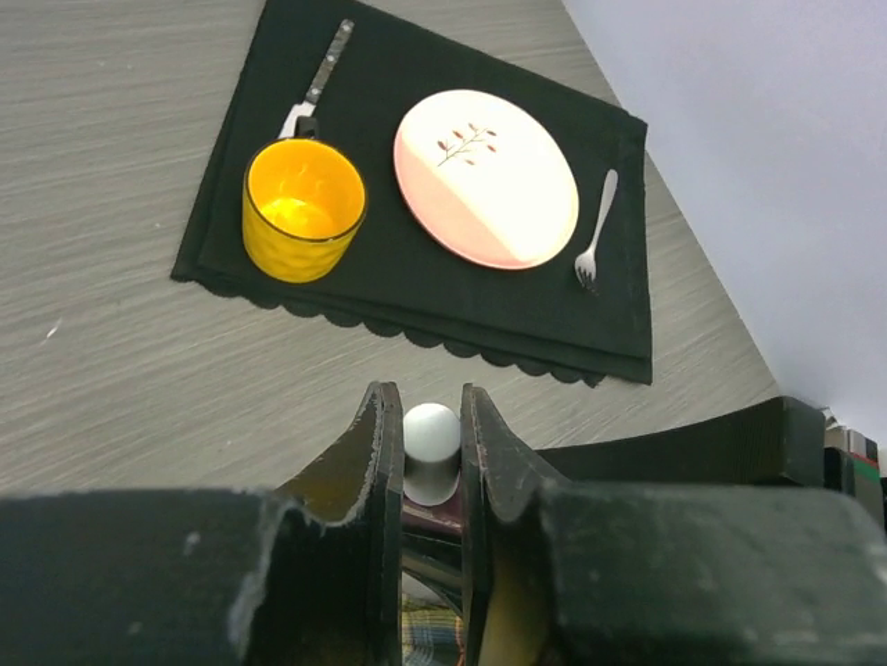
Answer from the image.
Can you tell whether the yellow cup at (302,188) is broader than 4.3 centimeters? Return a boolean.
true

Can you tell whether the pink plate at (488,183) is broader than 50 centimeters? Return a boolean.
false

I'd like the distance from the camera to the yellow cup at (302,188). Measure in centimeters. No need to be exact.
45 centimeters

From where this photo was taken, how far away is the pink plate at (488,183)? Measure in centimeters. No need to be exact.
56 centimeters

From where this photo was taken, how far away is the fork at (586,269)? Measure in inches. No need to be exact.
23 inches

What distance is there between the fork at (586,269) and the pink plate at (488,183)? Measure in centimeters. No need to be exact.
14 centimeters

